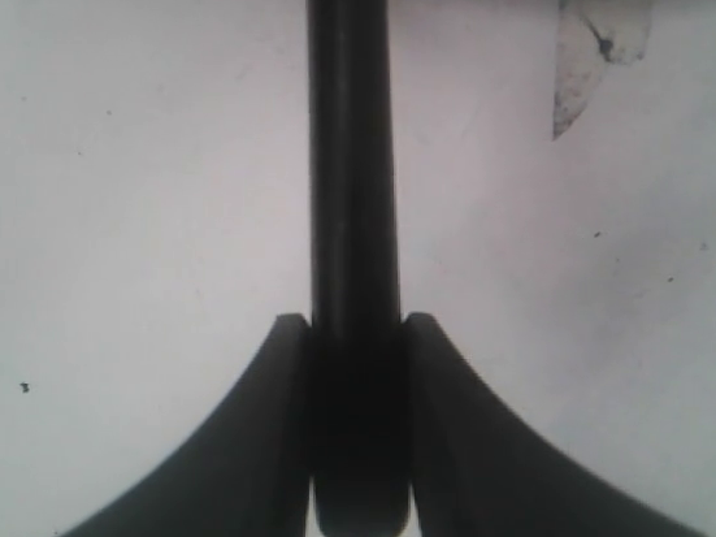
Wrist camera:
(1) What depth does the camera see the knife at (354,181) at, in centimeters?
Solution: approx. 10.9 centimeters
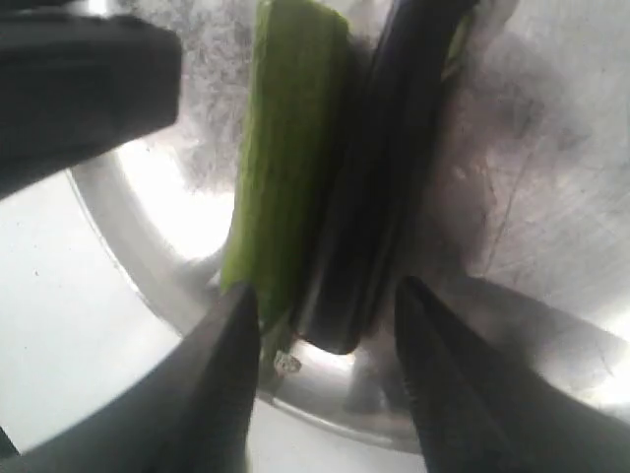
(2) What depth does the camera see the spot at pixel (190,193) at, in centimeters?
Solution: approx. 16.3 centimeters
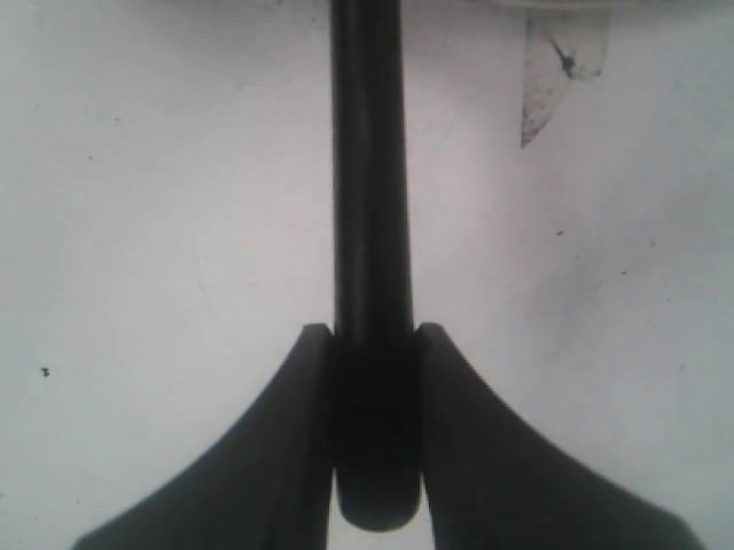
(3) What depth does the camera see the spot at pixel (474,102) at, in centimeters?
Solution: approx. 14.3 centimeters
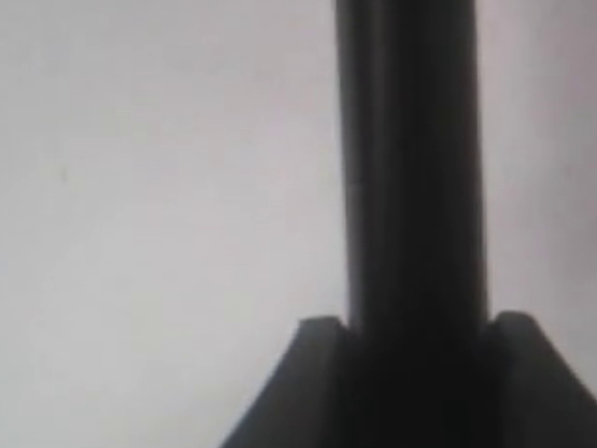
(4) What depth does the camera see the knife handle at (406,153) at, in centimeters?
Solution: approx. 10.1 centimeters
